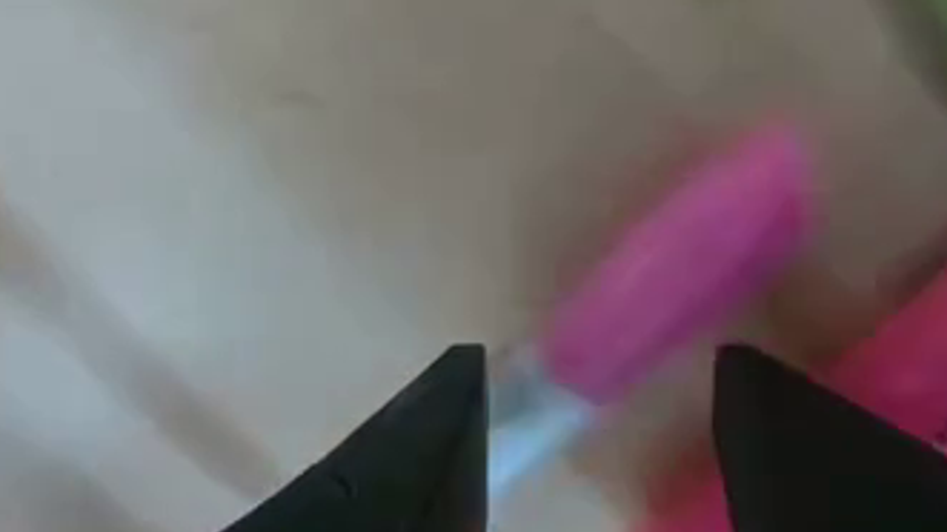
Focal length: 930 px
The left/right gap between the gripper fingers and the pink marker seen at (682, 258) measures 0.009 m to the right.
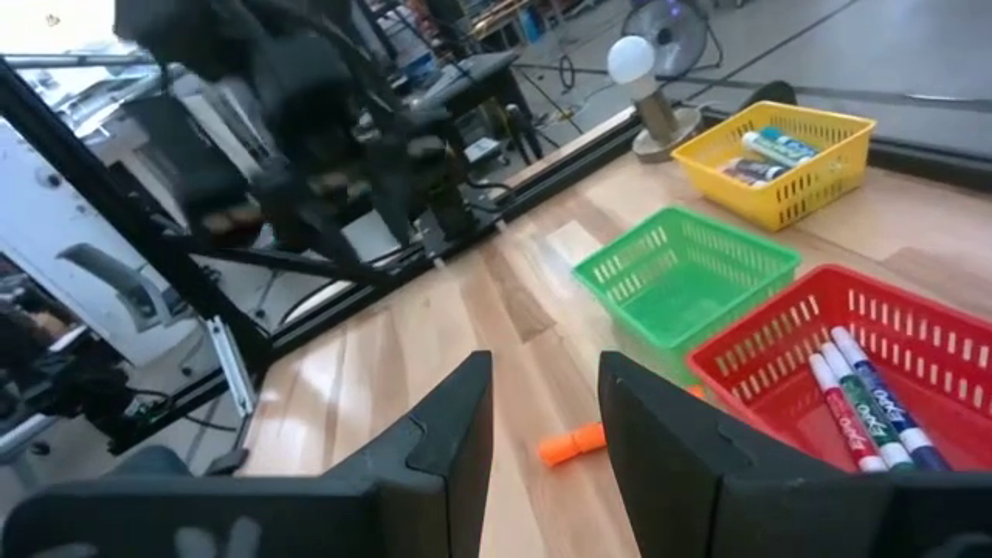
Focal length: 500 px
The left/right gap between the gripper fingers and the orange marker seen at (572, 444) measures 0.041 m to the right.
